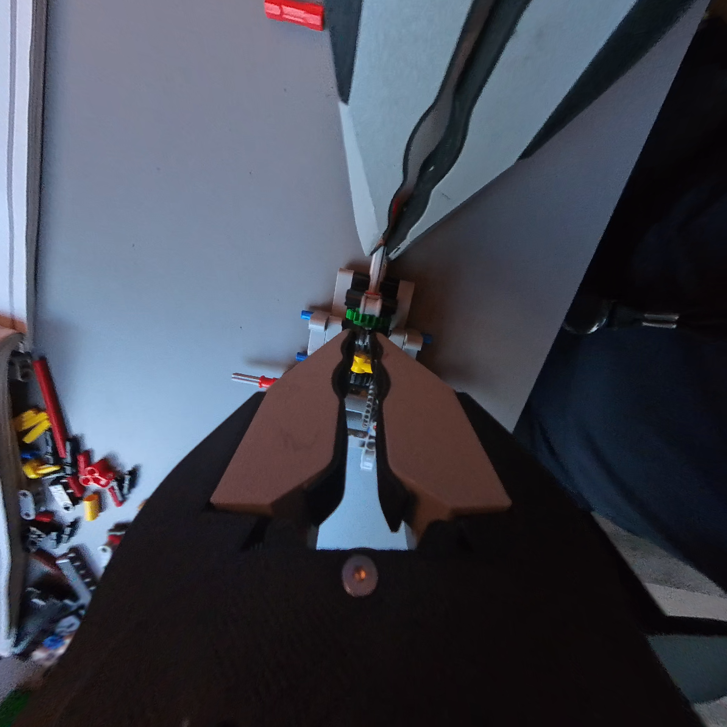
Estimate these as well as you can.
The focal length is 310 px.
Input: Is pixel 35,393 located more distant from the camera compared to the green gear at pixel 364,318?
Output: yes
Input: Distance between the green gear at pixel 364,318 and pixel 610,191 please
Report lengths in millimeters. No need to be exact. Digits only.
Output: 141
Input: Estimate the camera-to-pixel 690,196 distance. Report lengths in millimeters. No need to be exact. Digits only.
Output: 190
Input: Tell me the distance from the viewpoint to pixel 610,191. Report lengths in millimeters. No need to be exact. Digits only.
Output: 154
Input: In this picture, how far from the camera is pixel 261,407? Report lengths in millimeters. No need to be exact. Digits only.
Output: 90
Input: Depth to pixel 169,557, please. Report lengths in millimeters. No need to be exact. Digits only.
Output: 56
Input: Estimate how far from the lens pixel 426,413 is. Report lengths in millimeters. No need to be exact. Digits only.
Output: 88
